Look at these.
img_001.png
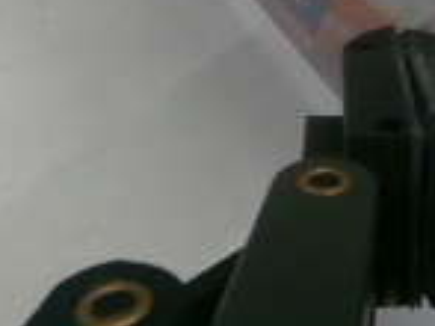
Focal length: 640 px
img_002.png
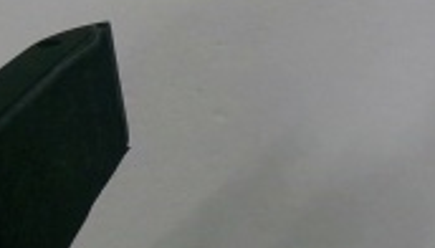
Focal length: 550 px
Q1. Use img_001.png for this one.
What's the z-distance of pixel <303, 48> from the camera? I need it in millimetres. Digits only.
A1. 145

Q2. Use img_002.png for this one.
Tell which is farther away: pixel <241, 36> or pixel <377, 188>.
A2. pixel <241, 36>

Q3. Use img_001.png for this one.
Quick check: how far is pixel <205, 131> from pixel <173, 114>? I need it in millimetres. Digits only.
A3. 8

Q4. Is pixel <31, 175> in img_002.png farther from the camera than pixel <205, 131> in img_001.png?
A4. No.

